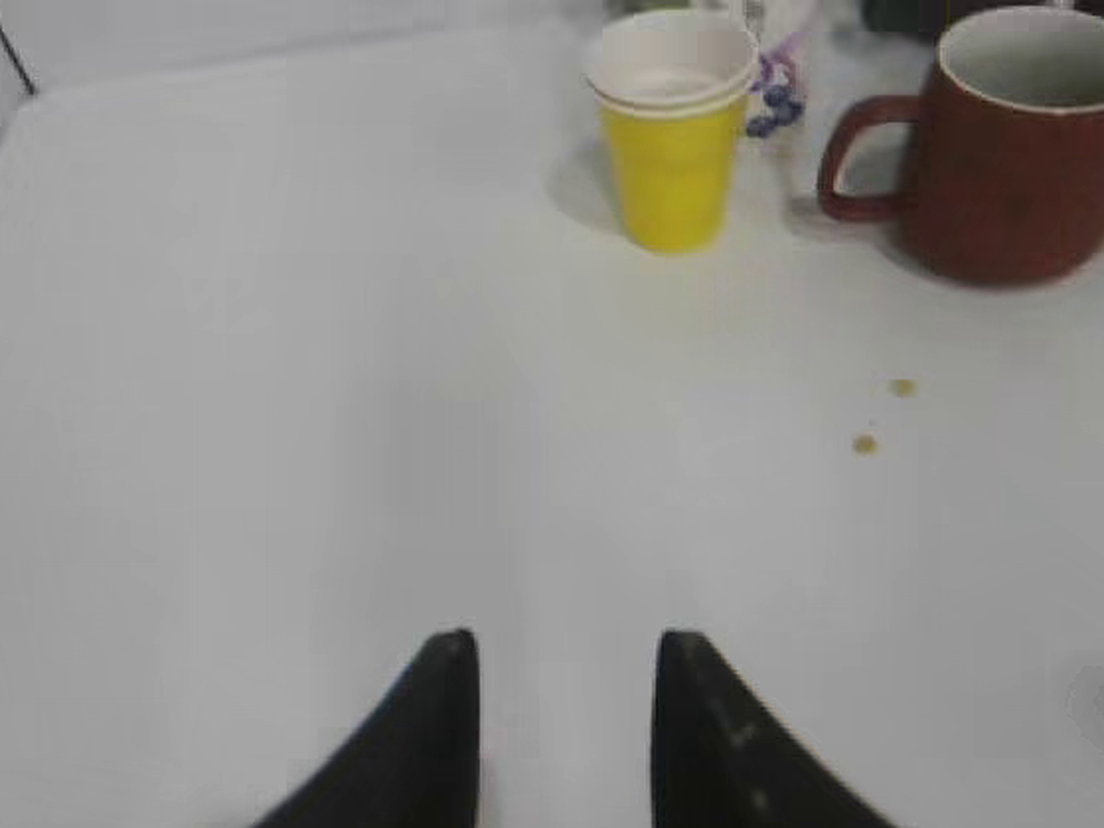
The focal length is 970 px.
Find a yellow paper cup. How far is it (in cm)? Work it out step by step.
Position in the image: (672, 74)
Edge pixels: (605, 131), (741, 131)
Size in pixels = 741 - 605 = 136 px
Real size ≈ 5.6 cm
Depth = focal length × real size / size in pixels = 970 × 5.6 / 136 = 39.9 cm
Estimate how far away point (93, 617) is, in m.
0.35
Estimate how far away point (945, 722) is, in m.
0.29
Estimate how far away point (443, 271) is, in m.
0.46
